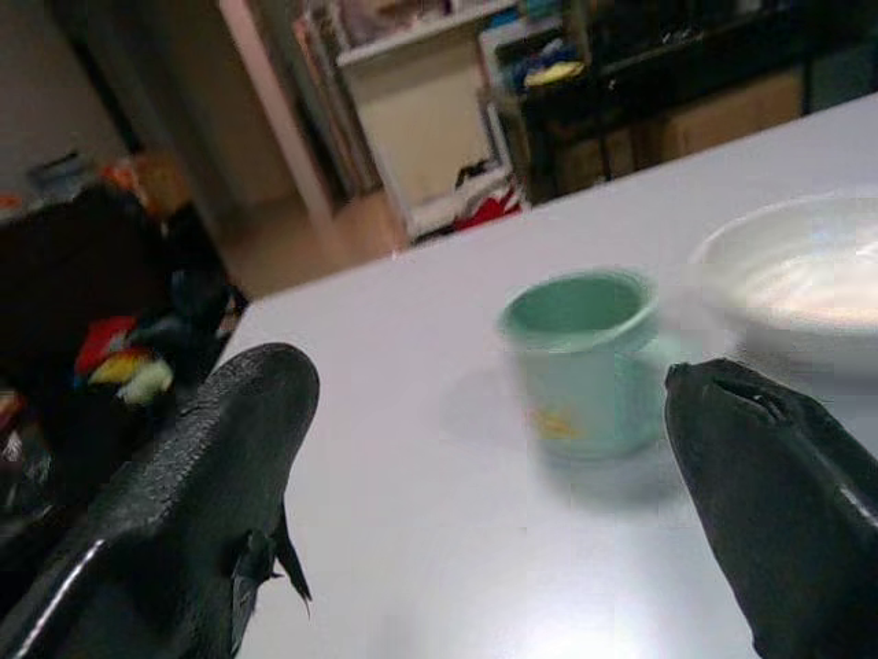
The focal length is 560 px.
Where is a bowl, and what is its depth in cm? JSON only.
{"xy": [803, 282], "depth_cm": 36.2}
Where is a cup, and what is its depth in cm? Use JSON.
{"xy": [583, 360], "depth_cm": 28.1}
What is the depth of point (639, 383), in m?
0.303
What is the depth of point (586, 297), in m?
0.333
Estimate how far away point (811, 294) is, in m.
0.357
